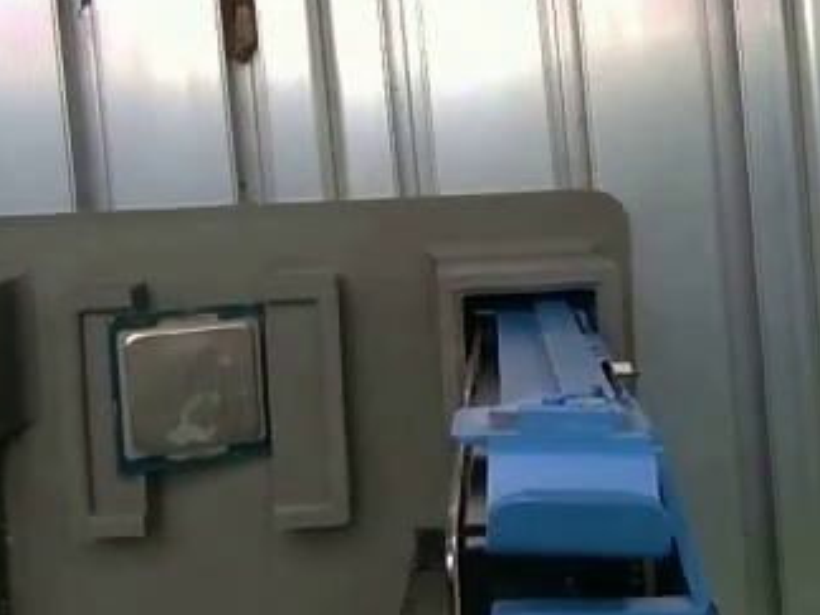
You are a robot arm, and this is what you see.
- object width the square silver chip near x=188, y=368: 3 centimetres
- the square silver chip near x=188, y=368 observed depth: 23 centimetres
